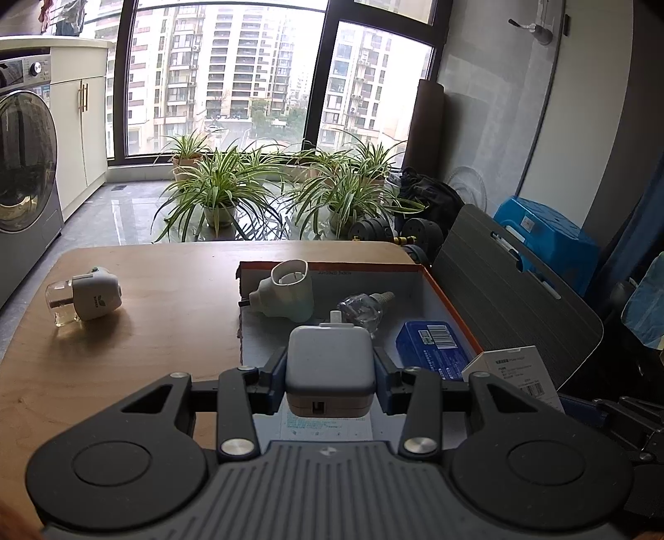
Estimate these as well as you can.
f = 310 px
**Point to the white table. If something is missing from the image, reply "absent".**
absent

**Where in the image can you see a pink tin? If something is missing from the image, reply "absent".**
absent

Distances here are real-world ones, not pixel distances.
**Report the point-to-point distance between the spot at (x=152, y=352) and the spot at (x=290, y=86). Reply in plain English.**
1.744m

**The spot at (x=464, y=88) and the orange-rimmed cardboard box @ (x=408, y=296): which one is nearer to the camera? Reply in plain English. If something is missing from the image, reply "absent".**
The orange-rimmed cardboard box @ (x=408, y=296), I think.

